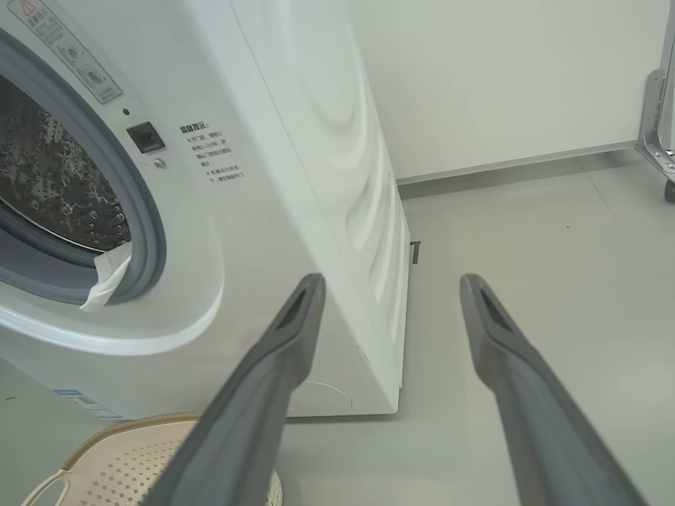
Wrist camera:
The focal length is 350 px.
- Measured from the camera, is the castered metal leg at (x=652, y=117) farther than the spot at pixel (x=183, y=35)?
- Yes.
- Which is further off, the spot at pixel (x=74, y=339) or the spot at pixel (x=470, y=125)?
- The spot at pixel (x=470, y=125).
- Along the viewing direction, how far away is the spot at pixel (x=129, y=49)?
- 21.4 centimetres.
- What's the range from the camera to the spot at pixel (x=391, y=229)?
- 59.6 centimetres.
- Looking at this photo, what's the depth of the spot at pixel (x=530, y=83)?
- 66.2 centimetres.
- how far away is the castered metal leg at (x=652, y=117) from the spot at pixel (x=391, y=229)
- 62.9 centimetres.
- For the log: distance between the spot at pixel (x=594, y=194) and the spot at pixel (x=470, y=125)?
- 31.6 centimetres.
